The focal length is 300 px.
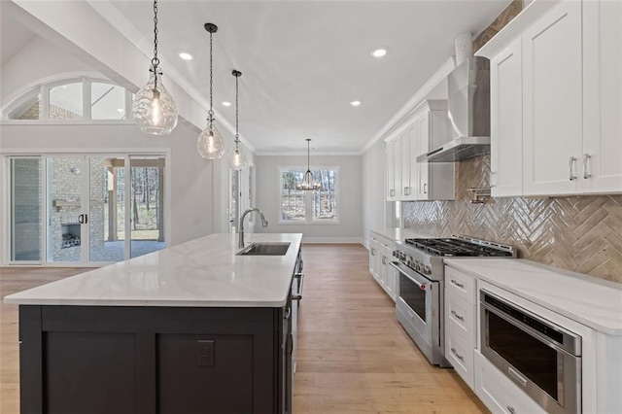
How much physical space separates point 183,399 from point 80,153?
6379 millimetres

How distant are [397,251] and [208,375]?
2395mm

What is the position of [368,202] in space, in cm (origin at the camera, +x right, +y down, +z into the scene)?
(161, -12, 828)

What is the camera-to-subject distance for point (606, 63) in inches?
52.9

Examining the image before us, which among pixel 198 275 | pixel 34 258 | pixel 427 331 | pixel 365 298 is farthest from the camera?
pixel 34 258

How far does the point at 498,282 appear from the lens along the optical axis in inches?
66.0

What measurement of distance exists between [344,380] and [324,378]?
16 centimetres

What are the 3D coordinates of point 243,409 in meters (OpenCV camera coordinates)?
(-0.29, 0.87, 1.28)

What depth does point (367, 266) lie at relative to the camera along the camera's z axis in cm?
604

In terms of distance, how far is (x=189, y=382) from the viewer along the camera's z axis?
4.27ft

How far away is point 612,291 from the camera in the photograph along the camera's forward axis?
1.47 m

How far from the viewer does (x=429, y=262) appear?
2.41 metres

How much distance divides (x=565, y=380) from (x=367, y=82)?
3615 millimetres

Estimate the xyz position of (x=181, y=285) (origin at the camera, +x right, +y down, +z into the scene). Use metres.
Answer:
(-0.64, 0.39, 1.47)

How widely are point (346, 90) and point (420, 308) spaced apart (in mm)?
3080

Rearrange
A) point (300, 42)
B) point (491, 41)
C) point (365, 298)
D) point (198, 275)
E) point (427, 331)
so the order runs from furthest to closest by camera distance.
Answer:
point (365, 298), point (300, 42), point (427, 331), point (491, 41), point (198, 275)

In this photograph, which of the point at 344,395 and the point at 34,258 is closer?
the point at 344,395

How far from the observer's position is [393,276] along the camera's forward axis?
3.66 meters

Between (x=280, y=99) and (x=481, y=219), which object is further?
(x=280, y=99)

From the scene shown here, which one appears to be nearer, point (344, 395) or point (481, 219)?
point (344, 395)

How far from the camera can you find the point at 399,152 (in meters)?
4.36

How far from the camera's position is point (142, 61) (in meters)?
3.15

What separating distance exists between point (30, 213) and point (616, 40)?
8.33 m
